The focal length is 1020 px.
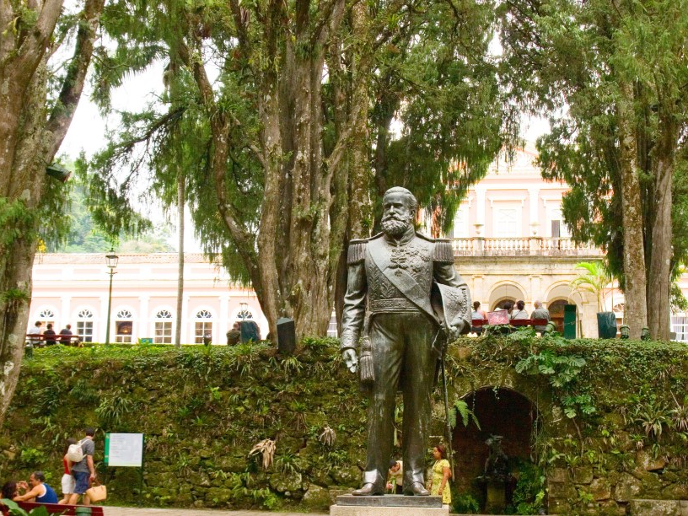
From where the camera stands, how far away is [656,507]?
14.7m

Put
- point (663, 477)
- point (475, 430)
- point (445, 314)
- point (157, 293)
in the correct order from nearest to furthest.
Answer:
point (445, 314), point (663, 477), point (475, 430), point (157, 293)

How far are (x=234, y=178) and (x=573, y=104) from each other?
7.02m

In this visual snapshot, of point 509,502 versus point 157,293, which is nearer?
point 509,502

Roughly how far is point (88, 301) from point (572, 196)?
79.9 feet

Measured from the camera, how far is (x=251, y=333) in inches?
705

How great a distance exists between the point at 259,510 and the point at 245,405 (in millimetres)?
1573

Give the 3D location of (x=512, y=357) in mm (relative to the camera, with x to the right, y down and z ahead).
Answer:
(2519, 1484, 15366)

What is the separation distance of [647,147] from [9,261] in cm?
1237

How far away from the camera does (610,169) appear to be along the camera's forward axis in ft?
66.4

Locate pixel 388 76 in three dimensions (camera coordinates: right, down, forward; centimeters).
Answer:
(92, -378, 2128)

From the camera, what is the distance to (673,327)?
4006 cm

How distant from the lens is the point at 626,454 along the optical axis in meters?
15.0

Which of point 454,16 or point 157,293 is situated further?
point 157,293

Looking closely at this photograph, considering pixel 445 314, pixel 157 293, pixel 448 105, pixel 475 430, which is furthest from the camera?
pixel 157 293

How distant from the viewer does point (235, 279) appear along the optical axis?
23123 millimetres

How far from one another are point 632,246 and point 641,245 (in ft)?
0.49

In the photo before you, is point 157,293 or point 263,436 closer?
point 263,436

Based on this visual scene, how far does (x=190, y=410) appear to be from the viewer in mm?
15647

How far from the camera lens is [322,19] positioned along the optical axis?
15638 mm

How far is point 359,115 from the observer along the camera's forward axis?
16927mm

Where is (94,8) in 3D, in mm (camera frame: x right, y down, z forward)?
(-3079, -3079, 12605)

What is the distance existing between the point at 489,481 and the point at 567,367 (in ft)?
8.48
